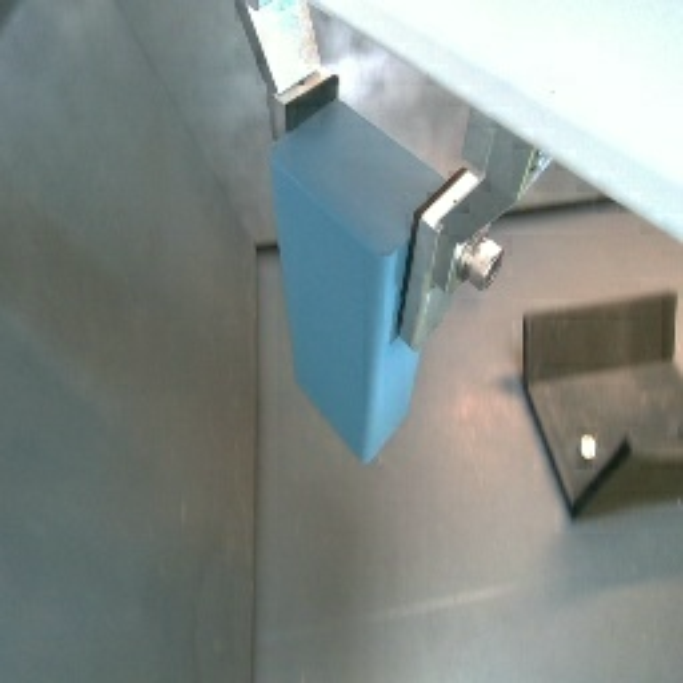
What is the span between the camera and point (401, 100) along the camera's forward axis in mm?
384

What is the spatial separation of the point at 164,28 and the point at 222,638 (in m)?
0.367

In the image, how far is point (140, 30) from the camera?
36.3 centimetres

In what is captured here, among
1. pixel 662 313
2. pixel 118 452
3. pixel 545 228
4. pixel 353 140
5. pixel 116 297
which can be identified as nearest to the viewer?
pixel 353 140

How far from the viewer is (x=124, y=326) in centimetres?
24.8

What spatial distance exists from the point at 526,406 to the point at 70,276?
310mm

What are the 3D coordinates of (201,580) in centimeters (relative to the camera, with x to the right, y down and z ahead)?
(-7.2, 9.6, 22.6)

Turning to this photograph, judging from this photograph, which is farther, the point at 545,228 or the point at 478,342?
the point at 545,228

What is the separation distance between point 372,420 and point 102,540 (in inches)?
5.31

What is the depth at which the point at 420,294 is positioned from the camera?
12.3 centimetres

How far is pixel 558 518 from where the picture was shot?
27.2cm

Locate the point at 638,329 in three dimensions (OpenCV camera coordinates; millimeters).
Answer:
(231, -9, 313)

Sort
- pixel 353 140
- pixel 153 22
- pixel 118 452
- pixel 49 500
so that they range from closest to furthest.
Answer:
pixel 353 140 → pixel 49 500 → pixel 118 452 → pixel 153 22

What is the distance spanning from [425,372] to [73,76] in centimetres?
30.2

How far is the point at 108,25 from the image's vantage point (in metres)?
0.338

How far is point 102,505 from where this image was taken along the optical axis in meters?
0.201

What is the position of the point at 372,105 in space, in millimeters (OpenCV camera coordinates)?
(36, -165, 383)

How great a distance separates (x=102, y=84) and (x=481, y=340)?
32.9cm

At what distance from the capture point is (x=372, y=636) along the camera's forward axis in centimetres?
24.3

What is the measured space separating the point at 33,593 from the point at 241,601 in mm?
106

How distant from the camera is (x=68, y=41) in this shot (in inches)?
11.74

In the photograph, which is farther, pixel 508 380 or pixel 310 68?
pixel 508 380
